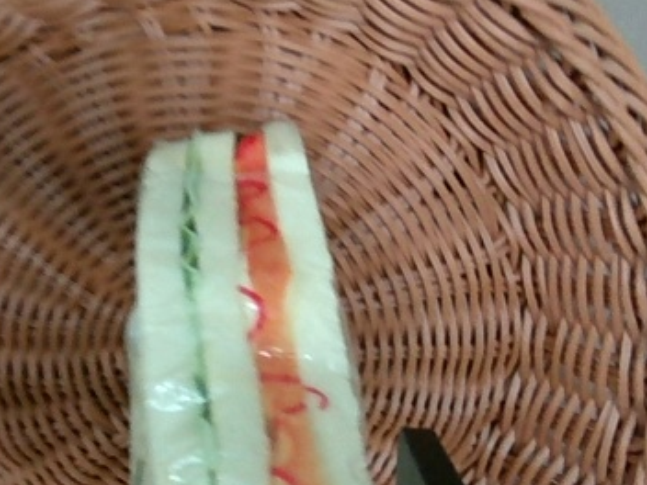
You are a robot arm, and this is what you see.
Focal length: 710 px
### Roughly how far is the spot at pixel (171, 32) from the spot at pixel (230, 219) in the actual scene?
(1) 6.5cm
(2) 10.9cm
(1) 6.5cm

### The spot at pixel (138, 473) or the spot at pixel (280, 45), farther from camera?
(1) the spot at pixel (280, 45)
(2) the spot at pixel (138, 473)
(1) the spot at pixel (280, 45)

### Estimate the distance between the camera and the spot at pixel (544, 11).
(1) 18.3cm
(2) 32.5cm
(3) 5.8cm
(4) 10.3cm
(1) 18.3cm

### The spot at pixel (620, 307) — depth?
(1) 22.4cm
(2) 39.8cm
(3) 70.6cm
(1) 22.4cm

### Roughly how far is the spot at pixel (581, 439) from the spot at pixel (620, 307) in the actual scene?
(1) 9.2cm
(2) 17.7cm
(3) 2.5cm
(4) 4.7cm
(4) 4.7cm

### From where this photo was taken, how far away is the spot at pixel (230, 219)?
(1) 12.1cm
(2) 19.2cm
(2) 19.2cm

